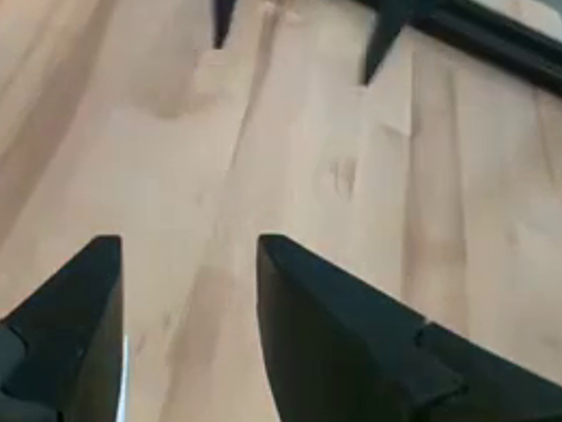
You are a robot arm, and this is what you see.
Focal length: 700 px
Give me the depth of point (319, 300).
The depth is 3.3 inches.

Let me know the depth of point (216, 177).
It's about 18.7 inches away.

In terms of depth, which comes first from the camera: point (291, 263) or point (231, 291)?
Point (291, 263).

